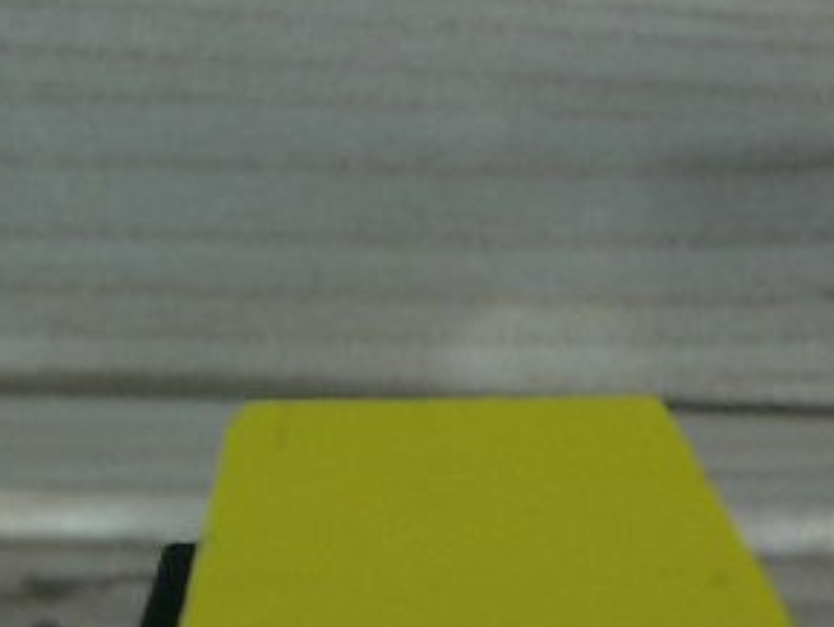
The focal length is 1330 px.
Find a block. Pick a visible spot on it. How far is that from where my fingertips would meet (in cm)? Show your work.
Where the fingertips would meet: at (447, 611), depth ≈ 16.0 cm
Block: at (481, 605), depth ≈ 11.7 cm
Ahead = object depth − fingertip depth = 11.7 − 16.0 = -4.3 cm
Right of the fingertips ≈ 0.0 cm
Down from the fingertips ≈ -1.6 cm
Distance = √(ahead² + right² + down²) = √((-4.3)² + 0.0² + (-1.6)²) = 4.6 cm
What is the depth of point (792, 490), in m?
0.23
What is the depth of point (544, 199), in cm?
23.8
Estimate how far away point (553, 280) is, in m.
0.24
